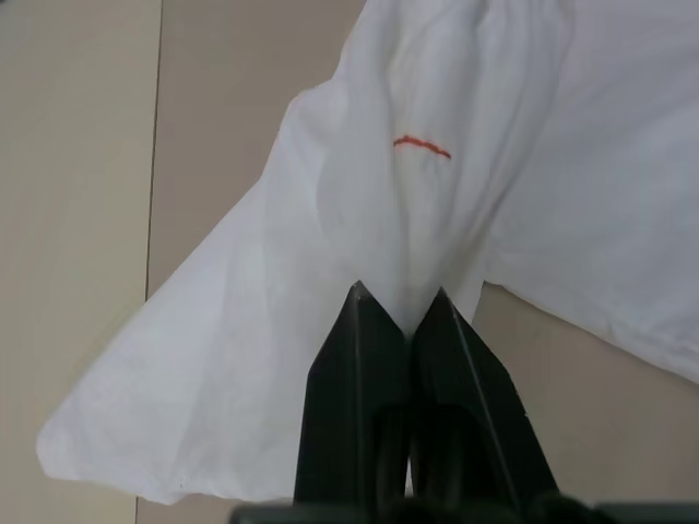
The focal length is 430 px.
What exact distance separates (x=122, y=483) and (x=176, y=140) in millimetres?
197

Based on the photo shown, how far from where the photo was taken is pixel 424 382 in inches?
2.64

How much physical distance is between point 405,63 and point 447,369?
5.9 centimetres

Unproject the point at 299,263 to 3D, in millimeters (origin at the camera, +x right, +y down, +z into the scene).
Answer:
(-13, 0, 114)

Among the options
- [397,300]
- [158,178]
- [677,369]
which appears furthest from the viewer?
[158,178]

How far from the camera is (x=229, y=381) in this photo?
0.139m

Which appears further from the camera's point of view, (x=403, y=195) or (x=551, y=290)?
(x=551, y=290)

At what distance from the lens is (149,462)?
0.167m

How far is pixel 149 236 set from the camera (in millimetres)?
266

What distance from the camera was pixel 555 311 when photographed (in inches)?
7.25

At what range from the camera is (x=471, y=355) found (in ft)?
0.222

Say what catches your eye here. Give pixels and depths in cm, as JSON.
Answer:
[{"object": "cloth", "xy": [415, 218], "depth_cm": 7.2}]

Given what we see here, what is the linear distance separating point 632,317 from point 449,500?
14.8 cm

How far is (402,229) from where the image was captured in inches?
2.79

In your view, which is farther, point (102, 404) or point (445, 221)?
point (102, 404)

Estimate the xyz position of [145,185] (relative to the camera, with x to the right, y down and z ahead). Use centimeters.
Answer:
(-12.9, -4.9, 27.6)

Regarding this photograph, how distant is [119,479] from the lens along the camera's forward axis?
0.567 feet
